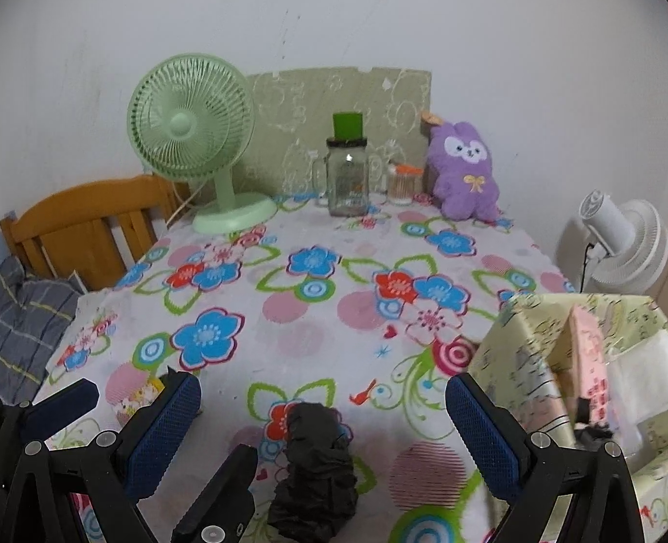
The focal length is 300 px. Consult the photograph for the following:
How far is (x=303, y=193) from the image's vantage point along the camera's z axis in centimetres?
66.3

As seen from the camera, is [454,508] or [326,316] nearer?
[454,508]

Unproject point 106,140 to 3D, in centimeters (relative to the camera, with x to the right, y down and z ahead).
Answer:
(-58.4, -35.6, 55.9)

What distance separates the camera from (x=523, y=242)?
0.456 meters

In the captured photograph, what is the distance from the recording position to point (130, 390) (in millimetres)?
233

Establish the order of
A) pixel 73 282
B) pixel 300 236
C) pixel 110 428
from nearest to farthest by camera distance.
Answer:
pixel 110 428, pixel 300 236, pixel 73 282

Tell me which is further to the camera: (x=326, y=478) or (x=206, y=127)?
(x=206, y=127)

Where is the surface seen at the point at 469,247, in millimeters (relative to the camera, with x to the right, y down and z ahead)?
(215, -40, 440)

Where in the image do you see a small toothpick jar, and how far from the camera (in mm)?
(405, 186), 568 mm

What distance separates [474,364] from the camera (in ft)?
0.729

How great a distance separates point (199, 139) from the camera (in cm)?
38.6

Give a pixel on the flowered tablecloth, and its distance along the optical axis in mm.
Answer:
(306,336), 297 mm

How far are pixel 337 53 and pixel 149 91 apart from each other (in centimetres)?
36.9

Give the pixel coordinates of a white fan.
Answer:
[626,244]

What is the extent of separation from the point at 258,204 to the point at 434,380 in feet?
1.505

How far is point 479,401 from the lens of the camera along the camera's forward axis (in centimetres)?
8.7

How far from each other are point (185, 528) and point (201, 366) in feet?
0.757

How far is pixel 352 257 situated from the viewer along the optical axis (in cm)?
42.3

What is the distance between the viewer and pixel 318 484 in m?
0.142

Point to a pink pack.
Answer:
(588, 346)

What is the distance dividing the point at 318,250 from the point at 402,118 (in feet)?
1.194

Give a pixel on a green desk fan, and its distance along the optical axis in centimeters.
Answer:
(194,127), 37.0 centimeters

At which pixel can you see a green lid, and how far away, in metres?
(347, 126), 0.465 metres
